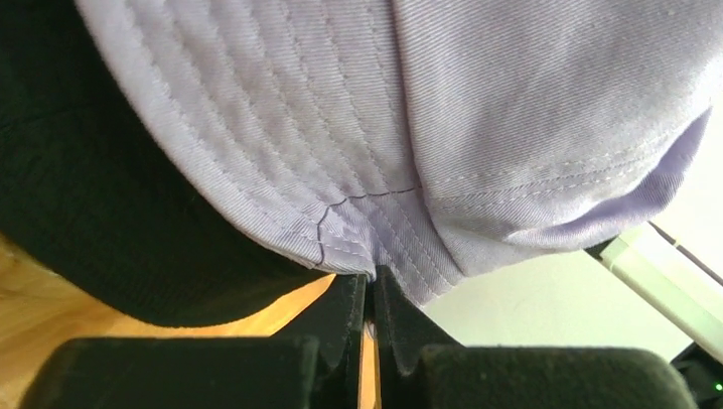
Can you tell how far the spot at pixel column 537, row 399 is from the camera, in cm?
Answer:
Roughly 3 cm from the viewpoint.
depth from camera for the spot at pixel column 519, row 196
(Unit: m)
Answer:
Approximately 0.13 m.
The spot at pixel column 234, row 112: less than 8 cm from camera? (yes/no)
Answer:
no
